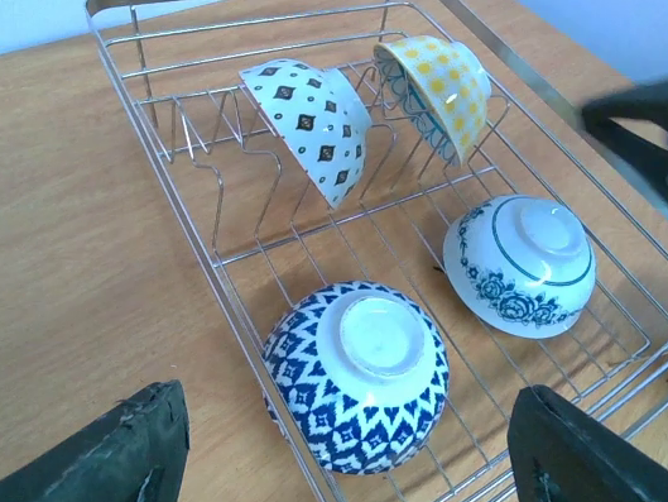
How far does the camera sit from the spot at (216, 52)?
50.3 centimeters
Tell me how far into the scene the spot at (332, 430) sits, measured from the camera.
25.8 centimeters
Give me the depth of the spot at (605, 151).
22.3 centimeters
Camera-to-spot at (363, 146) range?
33.5 centimeters
